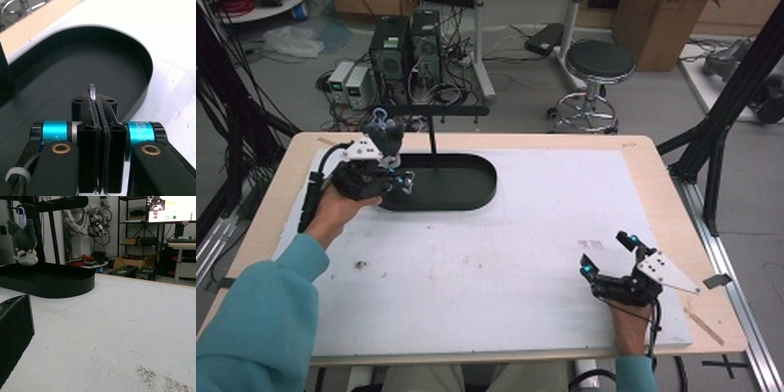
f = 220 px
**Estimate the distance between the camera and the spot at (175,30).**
36.2 centimeters

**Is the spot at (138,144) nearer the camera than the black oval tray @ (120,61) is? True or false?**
true

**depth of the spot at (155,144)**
7.7 centimeters

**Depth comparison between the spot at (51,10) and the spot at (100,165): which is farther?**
the spot at (51,10)

